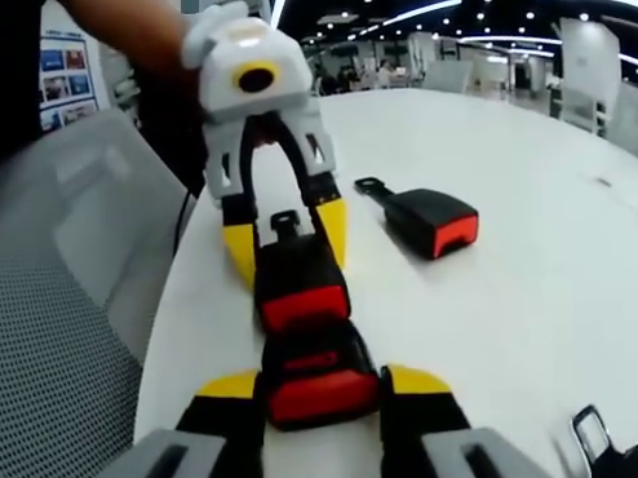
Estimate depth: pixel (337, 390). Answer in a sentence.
From where the picture was taken, pixel (337, 390) is about 9.6 cm away.
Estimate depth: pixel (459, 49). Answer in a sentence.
From where the picture was taken, pixel (459, 49) is about 442.4 cm away.
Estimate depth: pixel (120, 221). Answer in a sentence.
From where the picture was taken, pixel (120, 221) is about 22.7 cm away.
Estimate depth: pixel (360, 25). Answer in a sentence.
From where the picture was taken, pixel (360, 25) is about 491.4 cm away.
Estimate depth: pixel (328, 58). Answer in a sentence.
From where the picture was taken, pixel (328, 58) is about 540.0 cm away.
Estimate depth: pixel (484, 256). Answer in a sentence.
From where the picture was taken, pixel (484, 256) is about 17.8 cm away.
